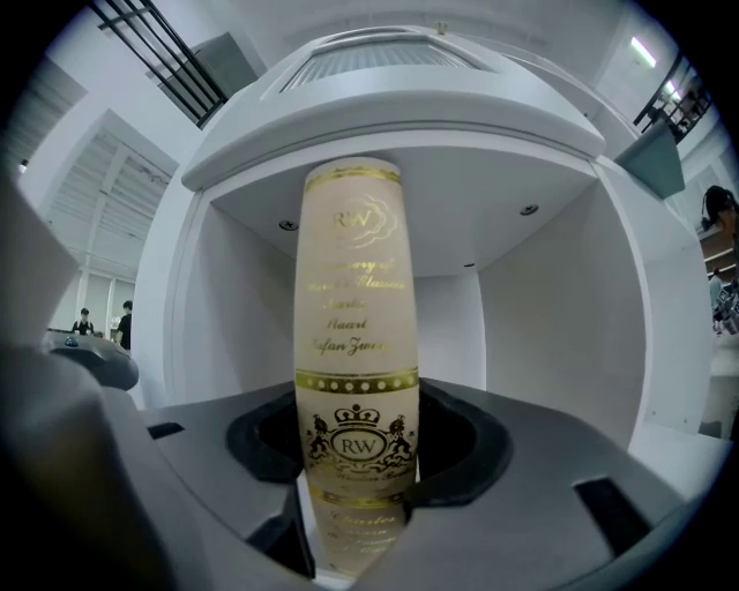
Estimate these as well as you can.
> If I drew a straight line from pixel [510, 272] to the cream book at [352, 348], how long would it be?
21.3 cm
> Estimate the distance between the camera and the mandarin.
This image doesn't seem to have a mandarin in it.
